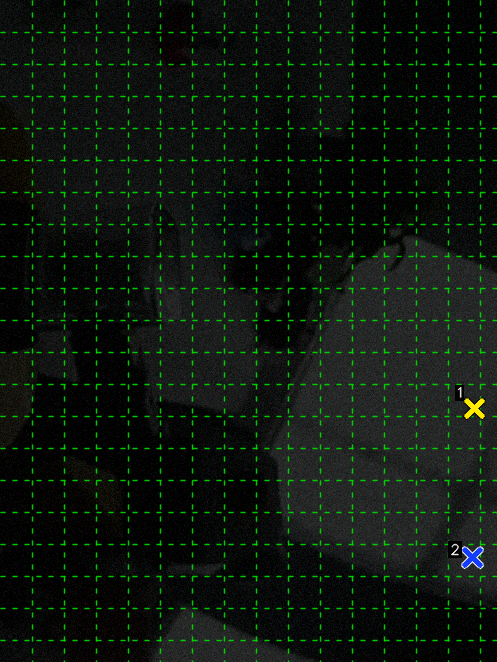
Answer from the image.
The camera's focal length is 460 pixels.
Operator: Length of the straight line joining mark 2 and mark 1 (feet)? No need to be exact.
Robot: The actual distance between mark 2 and mark 1 is close to 3 ft.
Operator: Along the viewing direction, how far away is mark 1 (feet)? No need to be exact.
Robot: Seen from the camera, mark 1 lies at a depth of 7 ft.
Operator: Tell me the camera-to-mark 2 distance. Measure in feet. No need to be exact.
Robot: The range from the camera to mark 2 is 6 ft.
